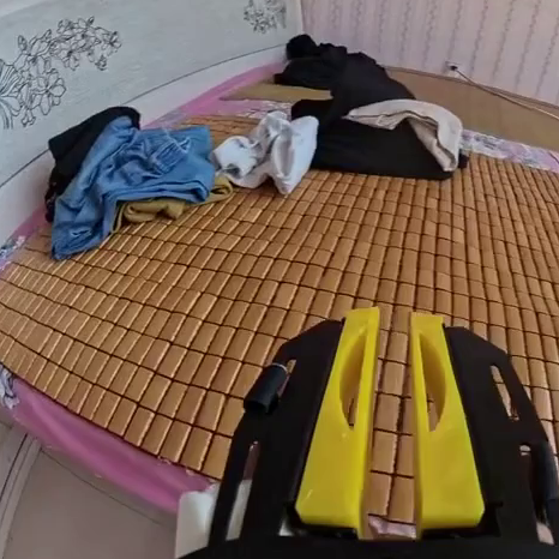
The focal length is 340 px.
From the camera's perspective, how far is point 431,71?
1538 mm

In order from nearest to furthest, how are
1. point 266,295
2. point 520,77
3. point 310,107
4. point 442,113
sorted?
point 266,295
point 442,113
point 310,107
point 520,77

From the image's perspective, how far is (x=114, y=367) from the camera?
1.256ft

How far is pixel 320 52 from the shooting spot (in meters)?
1.386

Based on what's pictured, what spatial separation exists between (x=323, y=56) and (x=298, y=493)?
5.370 ft

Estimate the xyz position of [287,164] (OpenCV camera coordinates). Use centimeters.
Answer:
(0.6, -20.2, 59.9)

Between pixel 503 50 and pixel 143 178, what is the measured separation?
5.963ft

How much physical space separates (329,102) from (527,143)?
0.634 m

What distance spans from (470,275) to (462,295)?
0.167ft

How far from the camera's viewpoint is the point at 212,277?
1.534ft

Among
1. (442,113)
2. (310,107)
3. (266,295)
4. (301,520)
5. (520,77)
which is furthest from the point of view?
(520,77)

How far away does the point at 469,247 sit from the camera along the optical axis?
18.00 inches

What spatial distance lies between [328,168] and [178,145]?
286 mm

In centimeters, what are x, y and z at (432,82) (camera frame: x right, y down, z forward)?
(64.8, -96.8, 136.1)

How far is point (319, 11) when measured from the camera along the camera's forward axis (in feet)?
5.187

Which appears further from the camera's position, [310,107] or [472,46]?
[472,46]

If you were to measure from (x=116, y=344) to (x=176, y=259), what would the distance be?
0.500ft

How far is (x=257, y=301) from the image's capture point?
1.383 feet

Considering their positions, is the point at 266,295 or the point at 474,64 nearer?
the point at 266,295

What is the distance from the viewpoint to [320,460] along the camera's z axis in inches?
2.70

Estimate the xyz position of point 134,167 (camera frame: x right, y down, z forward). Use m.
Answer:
(-0.249, -0.183, 0.550)

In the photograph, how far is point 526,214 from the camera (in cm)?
52.3
